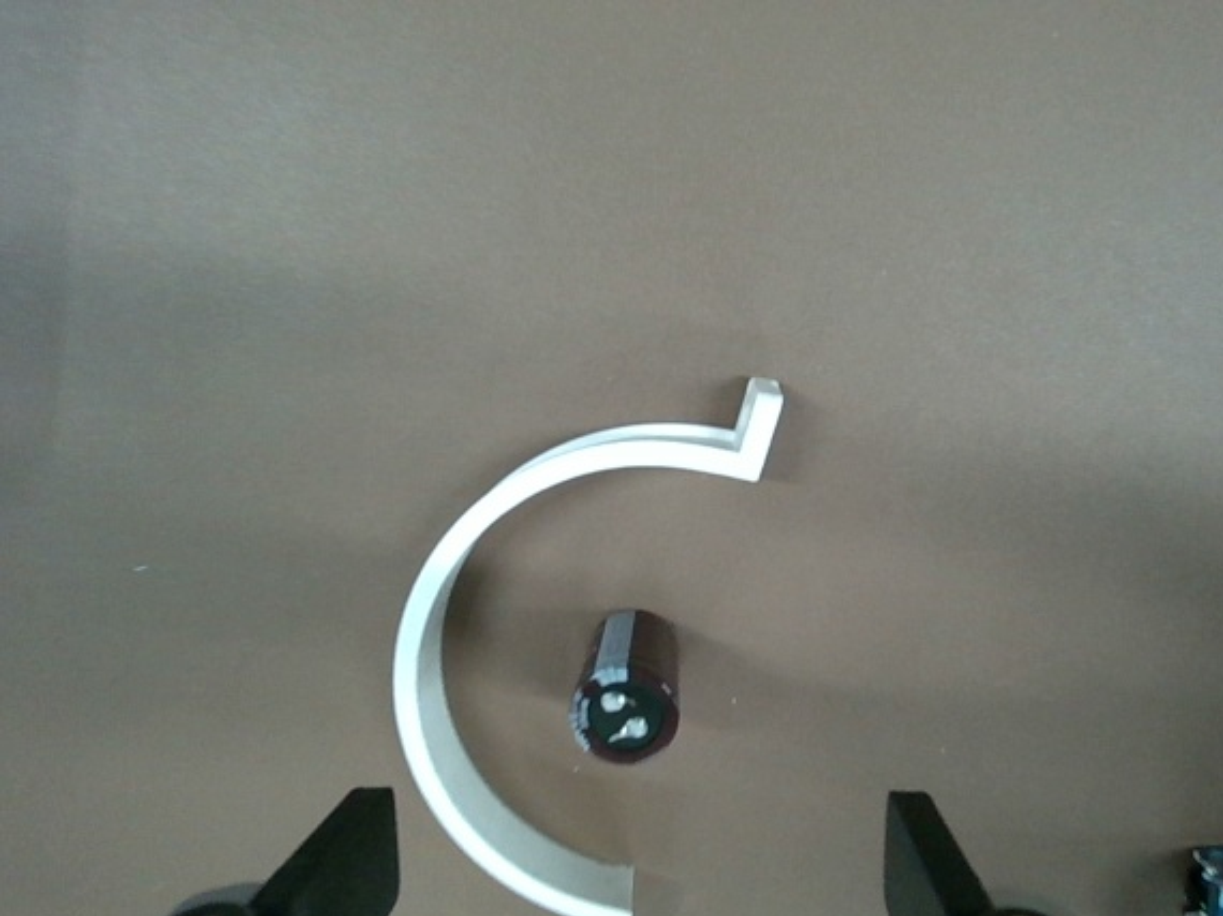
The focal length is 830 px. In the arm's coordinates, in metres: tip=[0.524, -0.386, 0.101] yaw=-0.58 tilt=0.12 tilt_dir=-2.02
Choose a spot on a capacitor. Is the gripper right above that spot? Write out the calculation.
Capacitor: at (625, 689)
Going straight down, the gripper lands at: (650, 713)
Error right in the picture ≈ -0.007 m
Error up in the picture ≈ 0.006 m
Picture right, in the arm's axes = (cos(yaw), sin(yaw)) = (cos(-0.58), sin(-0.58)) = (0.836, -0.548)
Picture up, in the arm's axes = (-sin(yaw), cos(yaw)) = (0.548, 0.836)
Move = error right * picture right + error up * picture up = -0.007 * (0.836, -0.548) + 0.006 * (0.548, 0.836) = (-0.003, 0.009) m
Target = tip + move = (0.524, -0.386) + (-0.003, 0.009) = (0.521, -0.377) m
Length of the move = sqrt((-0.003)^2 + 0.009^2) = 0.009 m
Lined up (within 0.02 m)? 0.009 < 0.02, so yes
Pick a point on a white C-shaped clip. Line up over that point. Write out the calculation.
White C-shaped clip: at (428, 706)
Going straight down, the gripper lands at: (650, 713)
Error right in the picture ≈ -0.069 m
Error up in the picture ≈ -0.011 m
Picture right, in the arm's axes = (cos(yaw), sin(yaw)) = (cos(-0.58), sin(-0.58)) = (0.836, -0.548)
Picture up, in the arm's axes = (-sin(yaw), cos(yaw)) = (0.548, 0.836)
Move = error right * picture right + error up * picture up = -0.069 * (0.836, -0.548) + (-0.011) * (0.548, 0.836) = (-0.064, 0.029) m
Target = tip + move = (0.524, -0.386) + (-0.064, 0.029) = (0.460, -0.357) m
Length of the move = sqrt((-0.064)^2 + 0.029^2) = 0.070 m
Lined up already (within 0.02 m)? 0.070 >= 0.02, so no
